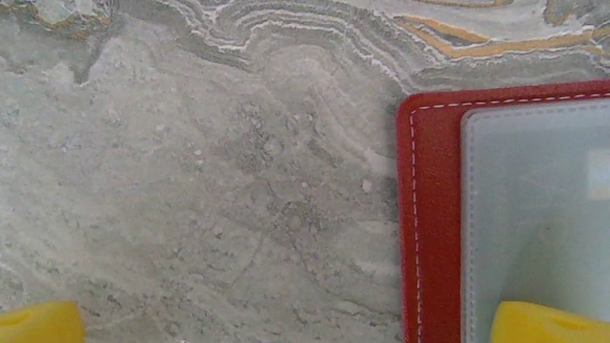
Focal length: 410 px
The gripper's remaining advance to be level with the red wallet is 22 mm.
The horizontal offset in the image from the tool tip to the red wallet is 33 mm to the right.
